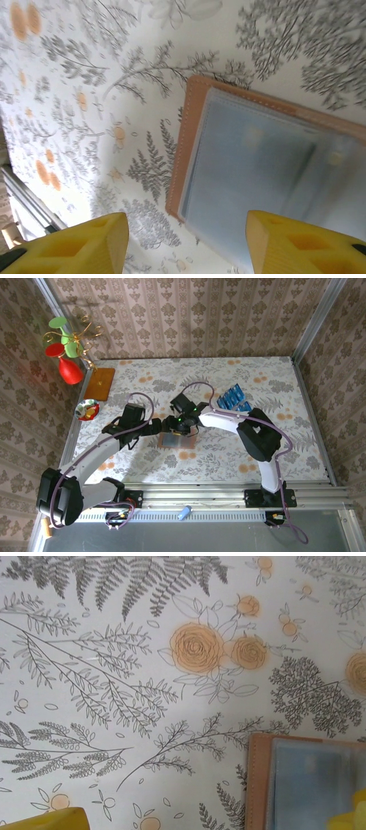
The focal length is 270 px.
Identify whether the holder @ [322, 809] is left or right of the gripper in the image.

Right

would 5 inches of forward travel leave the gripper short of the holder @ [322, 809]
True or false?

False

